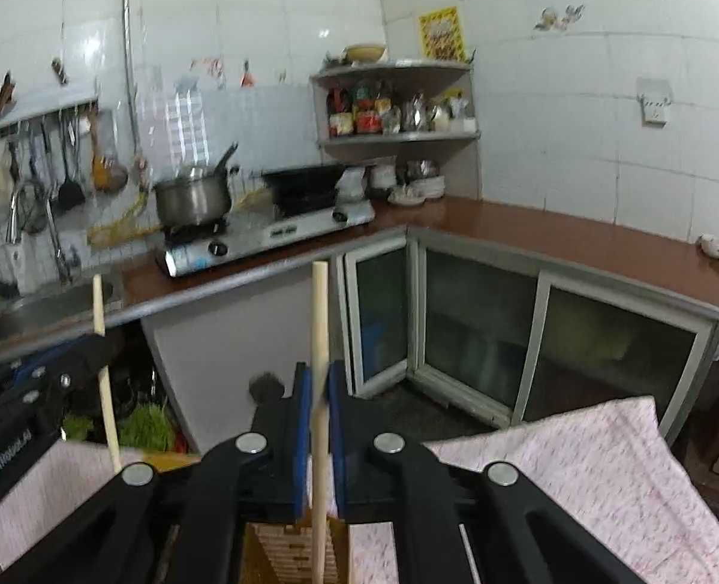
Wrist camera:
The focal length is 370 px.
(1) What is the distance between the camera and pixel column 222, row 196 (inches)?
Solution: 41 inches
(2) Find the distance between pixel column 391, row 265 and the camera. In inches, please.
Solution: 51 inches
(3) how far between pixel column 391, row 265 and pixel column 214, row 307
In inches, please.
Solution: 25 inches
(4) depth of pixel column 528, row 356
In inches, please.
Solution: 41 inches
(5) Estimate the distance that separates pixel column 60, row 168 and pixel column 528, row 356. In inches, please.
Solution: 65 inches
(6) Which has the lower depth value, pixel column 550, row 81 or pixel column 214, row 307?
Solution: pixel column 214, row 307
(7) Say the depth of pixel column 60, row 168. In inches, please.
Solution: 35 inches
